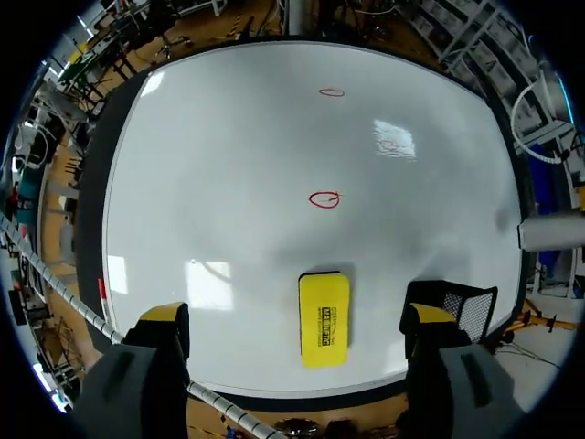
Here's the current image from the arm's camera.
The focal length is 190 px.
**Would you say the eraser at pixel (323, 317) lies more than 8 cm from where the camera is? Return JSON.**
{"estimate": true}

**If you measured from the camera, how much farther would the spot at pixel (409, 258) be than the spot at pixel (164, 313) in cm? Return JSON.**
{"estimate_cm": 13.9}

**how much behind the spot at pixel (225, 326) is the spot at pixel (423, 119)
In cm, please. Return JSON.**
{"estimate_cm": 3.5}

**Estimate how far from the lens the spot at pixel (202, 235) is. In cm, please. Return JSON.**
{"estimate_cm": 20.5}

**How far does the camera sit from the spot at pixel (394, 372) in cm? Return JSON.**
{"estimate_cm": 19.2}

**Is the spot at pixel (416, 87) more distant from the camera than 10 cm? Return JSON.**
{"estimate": true}

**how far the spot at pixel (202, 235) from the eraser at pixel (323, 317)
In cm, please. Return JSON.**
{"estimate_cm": 16.0}

